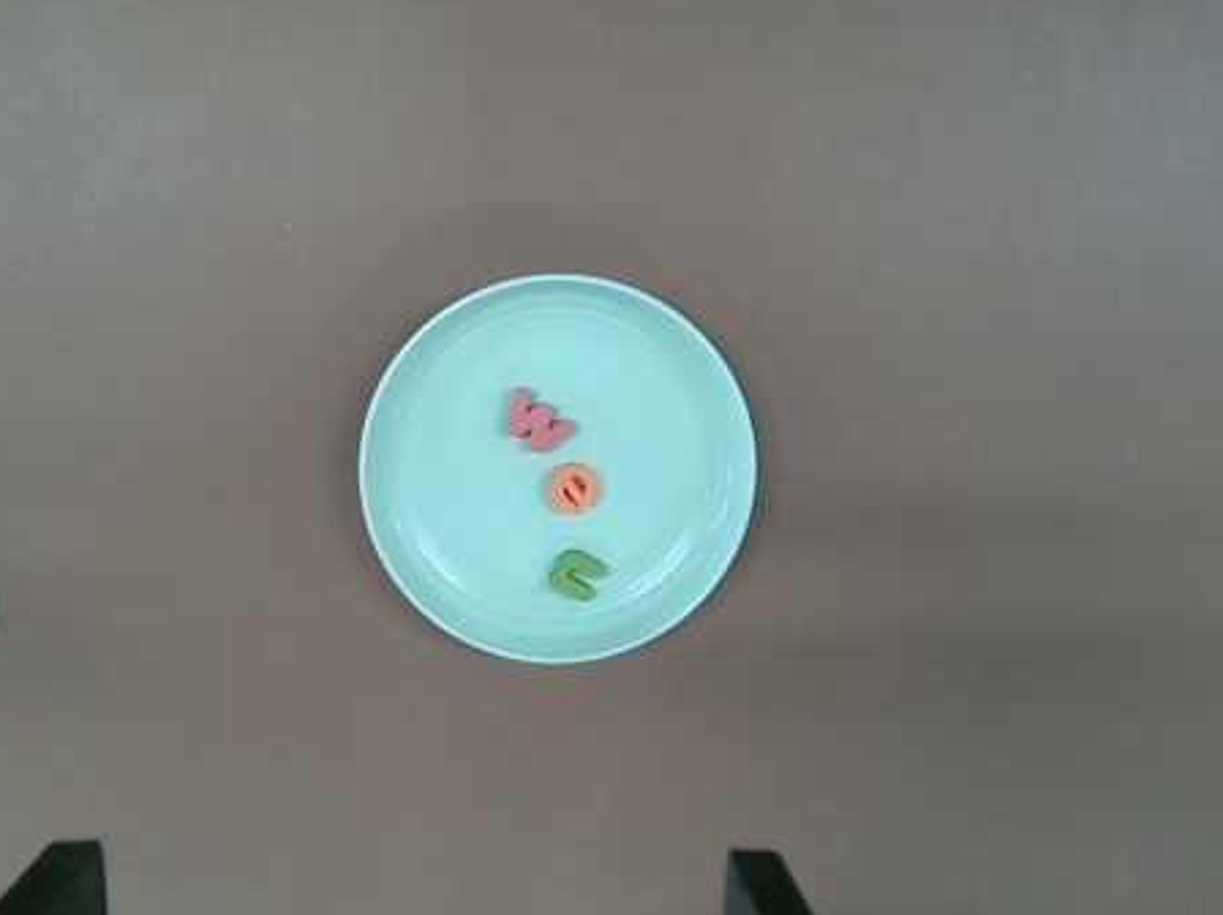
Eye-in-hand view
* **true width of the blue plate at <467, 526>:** 19.8 cm
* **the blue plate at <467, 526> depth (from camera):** 55.5 cm
